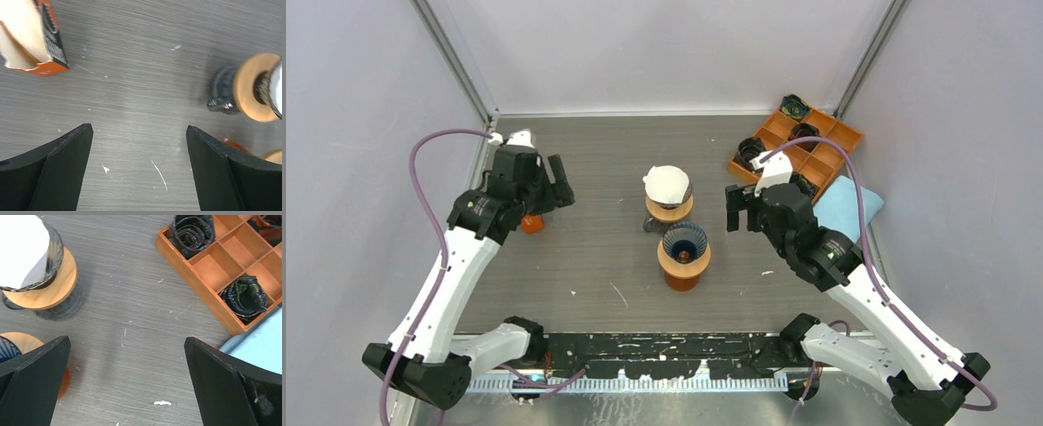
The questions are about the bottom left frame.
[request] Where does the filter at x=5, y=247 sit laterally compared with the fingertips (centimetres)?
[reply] left by 14.4 centimetres
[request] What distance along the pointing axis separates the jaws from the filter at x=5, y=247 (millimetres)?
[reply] roughly 134 millimetres
